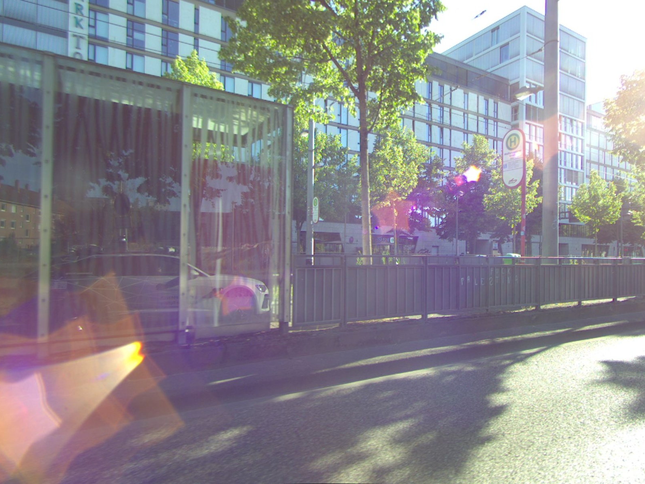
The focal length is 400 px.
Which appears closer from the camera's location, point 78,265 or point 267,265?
point 78,265

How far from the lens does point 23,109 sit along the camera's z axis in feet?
12.3

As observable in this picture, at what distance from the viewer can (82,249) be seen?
3.96 meters

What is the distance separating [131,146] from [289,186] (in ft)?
5.82

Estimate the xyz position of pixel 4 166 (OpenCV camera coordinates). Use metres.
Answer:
(-2.85, -0.65, 3.66)

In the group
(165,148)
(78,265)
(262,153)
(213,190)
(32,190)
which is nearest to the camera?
(32,190)

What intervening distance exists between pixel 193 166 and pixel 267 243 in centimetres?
122

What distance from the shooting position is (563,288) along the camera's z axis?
7.85 metres

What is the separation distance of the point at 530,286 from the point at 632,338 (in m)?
1.73

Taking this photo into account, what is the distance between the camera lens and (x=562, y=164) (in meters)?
67.8

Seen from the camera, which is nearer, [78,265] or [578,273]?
[78,265]

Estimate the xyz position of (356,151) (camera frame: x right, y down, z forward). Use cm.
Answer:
(51, -130, 597)

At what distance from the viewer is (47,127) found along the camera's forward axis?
3.78m

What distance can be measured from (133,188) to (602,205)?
112 feet

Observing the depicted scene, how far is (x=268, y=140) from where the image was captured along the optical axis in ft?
16.6

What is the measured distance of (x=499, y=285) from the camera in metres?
6.81

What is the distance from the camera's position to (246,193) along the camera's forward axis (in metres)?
4.82

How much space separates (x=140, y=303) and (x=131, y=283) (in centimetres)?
23

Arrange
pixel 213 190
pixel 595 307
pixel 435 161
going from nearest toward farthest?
pixel 213 190
pixel 595 307
pixel 435 161

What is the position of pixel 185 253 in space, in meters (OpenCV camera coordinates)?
(-1.53, 0.13, 4.49)

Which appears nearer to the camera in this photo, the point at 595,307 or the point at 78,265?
the point at 78,265

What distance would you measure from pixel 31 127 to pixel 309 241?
14.6 metres

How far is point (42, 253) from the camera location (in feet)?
12.2
